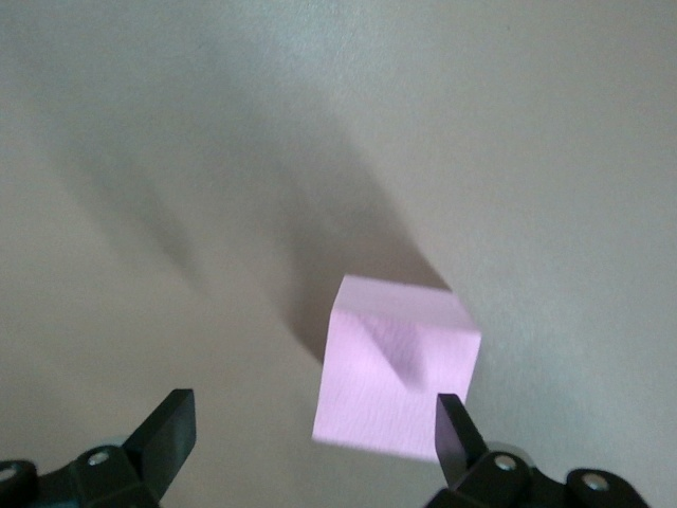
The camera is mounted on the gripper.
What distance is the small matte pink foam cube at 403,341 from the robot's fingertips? 4.6 centimeters
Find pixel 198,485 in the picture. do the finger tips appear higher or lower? higher
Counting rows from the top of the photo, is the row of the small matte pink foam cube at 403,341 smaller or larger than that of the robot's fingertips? smaller
